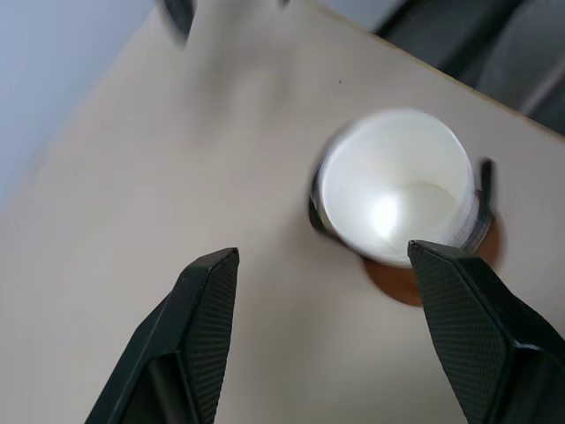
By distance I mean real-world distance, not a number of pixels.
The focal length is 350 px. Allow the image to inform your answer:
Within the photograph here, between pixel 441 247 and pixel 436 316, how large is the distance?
0.058 ft

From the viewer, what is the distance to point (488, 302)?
0.066 meters

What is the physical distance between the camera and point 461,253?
3.24 inches

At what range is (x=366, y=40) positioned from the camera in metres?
0.343

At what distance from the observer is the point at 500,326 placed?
0.062m

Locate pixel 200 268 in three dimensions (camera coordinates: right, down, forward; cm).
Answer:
(-1.9, 1.3, 8.0)

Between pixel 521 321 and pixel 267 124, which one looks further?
pixel 267 124

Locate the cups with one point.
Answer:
(397,181)

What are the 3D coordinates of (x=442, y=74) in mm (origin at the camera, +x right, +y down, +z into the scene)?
(139, -122, 301)

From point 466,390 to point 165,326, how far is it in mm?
64

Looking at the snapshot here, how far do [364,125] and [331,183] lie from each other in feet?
0.118

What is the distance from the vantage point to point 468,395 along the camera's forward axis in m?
0.073

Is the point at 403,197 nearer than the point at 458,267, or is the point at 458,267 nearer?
the point at 458,267

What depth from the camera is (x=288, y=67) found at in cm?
38.0

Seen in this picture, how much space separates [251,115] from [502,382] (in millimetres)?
367

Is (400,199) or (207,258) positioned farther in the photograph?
(400,199)

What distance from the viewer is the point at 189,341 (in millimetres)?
63

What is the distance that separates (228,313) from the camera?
0.298 ft
